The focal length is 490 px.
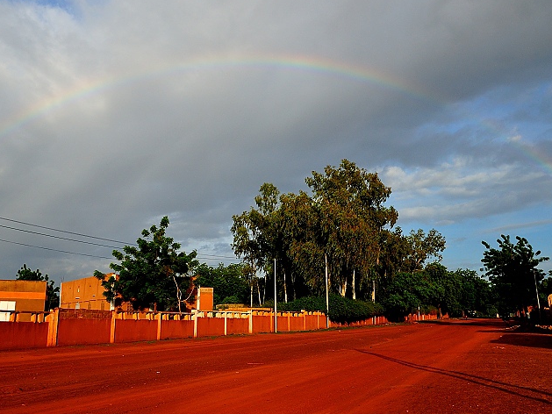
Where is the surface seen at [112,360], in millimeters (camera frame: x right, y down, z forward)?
(-5558, 5211, 16470)

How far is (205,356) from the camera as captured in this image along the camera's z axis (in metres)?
18.6

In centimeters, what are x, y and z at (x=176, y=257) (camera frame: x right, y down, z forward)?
(-777, 391, 3765)

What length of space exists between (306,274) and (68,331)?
31.0 meters

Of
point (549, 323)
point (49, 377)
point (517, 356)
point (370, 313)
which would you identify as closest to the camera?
point (49, 377)

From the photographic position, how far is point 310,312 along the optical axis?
47621 mm

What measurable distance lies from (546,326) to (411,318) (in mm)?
36006

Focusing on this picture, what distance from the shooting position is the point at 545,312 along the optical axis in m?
46.1

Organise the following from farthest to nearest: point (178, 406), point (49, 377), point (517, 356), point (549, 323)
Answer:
1. point (549, 323)
2. point (517, 356)
3. point (49, 377)
4. point (178, 406)

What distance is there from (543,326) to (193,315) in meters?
32.6

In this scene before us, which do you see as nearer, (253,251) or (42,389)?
(42,389)

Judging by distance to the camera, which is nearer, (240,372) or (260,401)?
(260,401)

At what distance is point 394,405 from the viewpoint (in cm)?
884

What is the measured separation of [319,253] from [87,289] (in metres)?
39.7

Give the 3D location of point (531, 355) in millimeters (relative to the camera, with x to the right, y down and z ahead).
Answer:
(9573, 5578, 19630)

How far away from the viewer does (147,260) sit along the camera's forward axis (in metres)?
36.9

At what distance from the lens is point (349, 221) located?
49518 millimetres

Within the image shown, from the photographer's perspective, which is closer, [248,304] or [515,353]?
[515,353]

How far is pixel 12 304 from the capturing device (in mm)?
55626

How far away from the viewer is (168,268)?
36814 mm

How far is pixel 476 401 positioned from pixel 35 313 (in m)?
19.6

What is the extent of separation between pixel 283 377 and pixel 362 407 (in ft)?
13.8

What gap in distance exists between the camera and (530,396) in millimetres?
9897
